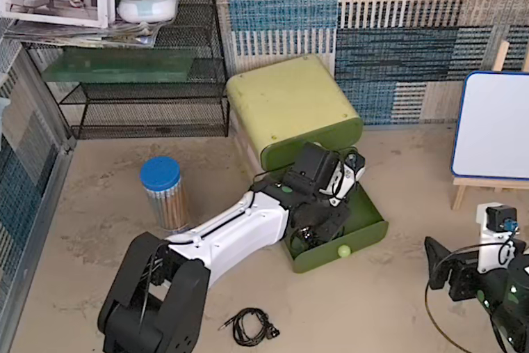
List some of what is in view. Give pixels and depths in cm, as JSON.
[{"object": "white oval device", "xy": [141, 5], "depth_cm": 88.2}, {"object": "black wire shelf rack", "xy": [163, 88], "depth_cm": 117.1}, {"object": "blue framed whiteboard", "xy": [509, 125], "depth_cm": 98.0}]
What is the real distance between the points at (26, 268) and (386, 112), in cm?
85.1
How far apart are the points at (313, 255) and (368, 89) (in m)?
0.435
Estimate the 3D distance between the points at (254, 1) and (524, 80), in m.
0.521
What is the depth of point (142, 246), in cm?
55.5
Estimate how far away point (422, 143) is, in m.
1.208
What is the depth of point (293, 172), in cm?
77.3
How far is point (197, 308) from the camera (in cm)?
54.4
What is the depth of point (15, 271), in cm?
106.1
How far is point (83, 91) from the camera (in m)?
1.152
